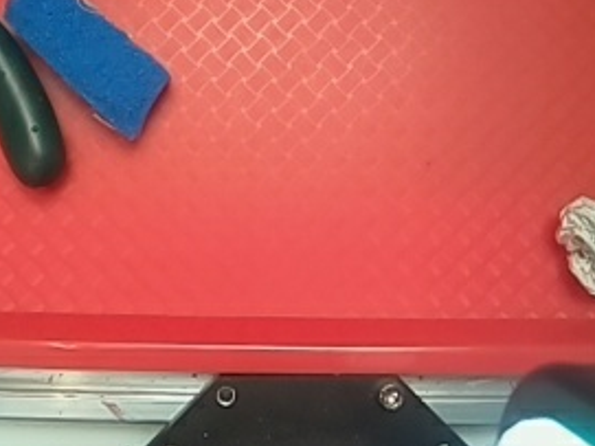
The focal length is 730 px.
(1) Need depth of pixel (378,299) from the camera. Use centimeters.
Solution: 28.8 cm
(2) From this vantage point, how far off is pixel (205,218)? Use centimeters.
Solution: 28.1 cm
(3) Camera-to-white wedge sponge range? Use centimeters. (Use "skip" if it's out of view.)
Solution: skip
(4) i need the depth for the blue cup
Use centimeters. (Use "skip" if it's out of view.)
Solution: skip
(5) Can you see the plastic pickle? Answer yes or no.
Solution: Yes
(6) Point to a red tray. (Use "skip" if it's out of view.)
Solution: (416,297)
